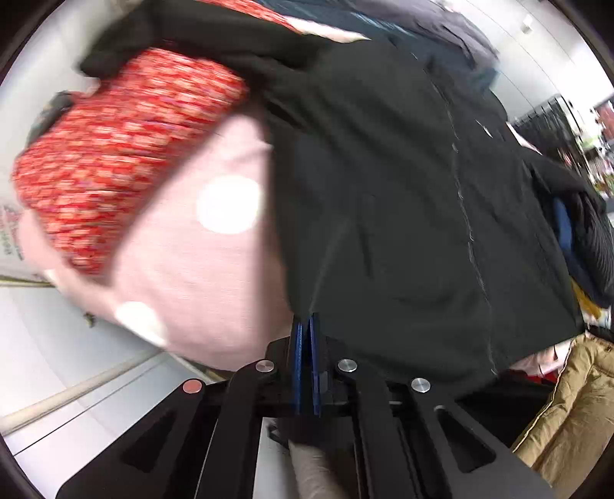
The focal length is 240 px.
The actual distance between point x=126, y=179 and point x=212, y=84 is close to 15.0 centimeters.
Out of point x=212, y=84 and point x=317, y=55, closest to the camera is point x=212, y=84.
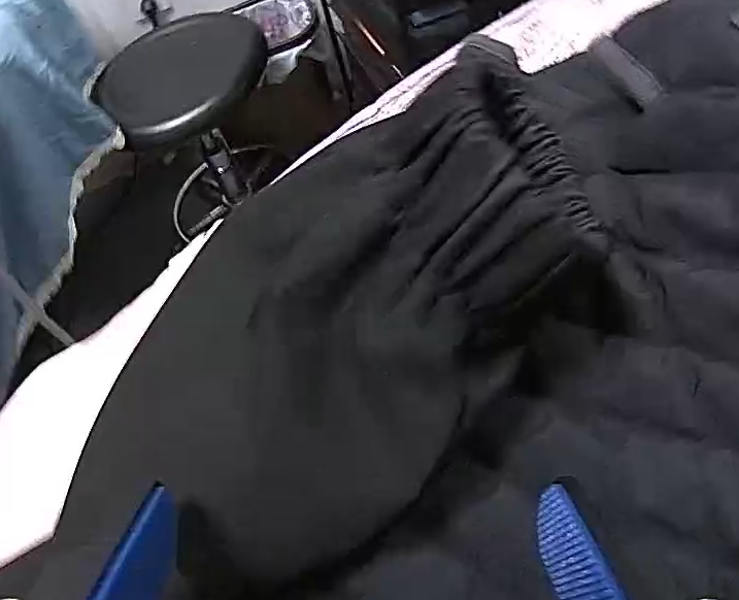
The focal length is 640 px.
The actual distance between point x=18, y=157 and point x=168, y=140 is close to 23.7 centimeters.
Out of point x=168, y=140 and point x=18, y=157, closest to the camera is point x=18, y=157.
